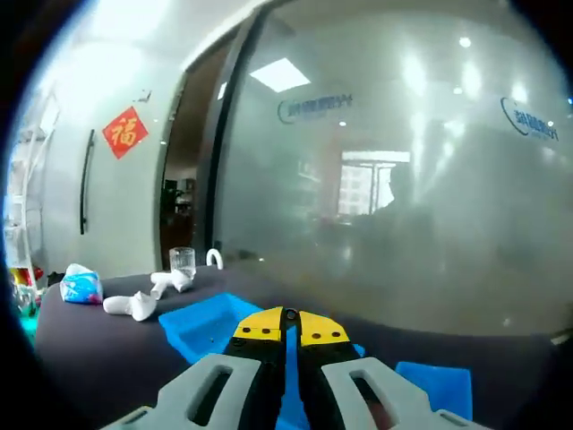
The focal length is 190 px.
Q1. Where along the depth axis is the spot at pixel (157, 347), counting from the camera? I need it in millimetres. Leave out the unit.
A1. 197

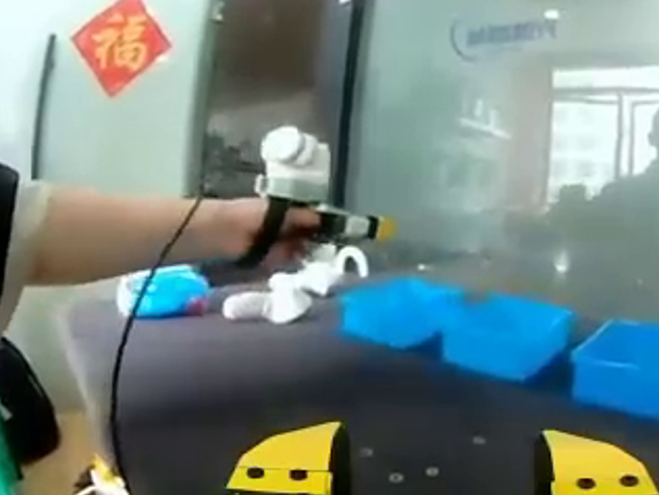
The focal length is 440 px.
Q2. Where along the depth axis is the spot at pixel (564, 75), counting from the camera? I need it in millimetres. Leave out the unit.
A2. 660

